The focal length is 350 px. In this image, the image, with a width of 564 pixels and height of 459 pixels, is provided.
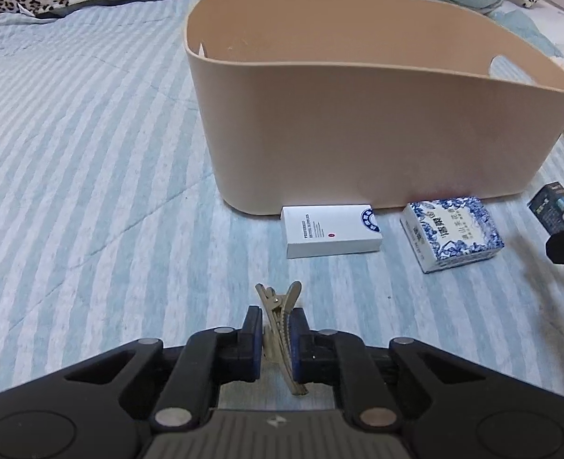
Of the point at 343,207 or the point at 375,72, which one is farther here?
the point at 343,207

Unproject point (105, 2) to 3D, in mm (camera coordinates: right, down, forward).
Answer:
(-369, -478, 550)

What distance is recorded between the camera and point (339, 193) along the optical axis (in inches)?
8.53

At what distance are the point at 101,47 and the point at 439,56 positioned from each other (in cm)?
46.1

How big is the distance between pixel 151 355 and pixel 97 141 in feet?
0.843

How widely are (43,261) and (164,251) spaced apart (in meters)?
0.090

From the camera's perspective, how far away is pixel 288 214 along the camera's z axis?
0.217 metres

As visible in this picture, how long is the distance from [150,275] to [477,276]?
8.40 inches

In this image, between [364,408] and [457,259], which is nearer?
[364,408]

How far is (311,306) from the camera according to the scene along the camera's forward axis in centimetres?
19.5

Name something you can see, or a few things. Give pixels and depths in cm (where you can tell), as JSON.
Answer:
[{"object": "blue-and-white patterned box", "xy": [452, 232], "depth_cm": 20.7}, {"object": "white box", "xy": [332, 230], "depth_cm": 21.1}, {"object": "tan hair clip", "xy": [280, 314]}, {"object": "beige basket", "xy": [369, 122], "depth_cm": 17.1}]

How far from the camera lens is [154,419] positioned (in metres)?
0.058

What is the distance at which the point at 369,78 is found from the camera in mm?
149

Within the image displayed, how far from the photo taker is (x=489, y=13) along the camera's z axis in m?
0.650

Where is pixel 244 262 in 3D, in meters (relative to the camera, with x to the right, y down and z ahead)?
(-0.023, 0.020, 0.211)

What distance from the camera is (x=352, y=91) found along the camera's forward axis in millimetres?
154

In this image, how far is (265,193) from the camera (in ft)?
0.699

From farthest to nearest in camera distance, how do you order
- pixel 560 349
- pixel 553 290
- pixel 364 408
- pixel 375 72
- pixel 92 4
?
pixel 92 4, pixel 553 290, pixel 560 349, pixel 375 72, pixel 364 408
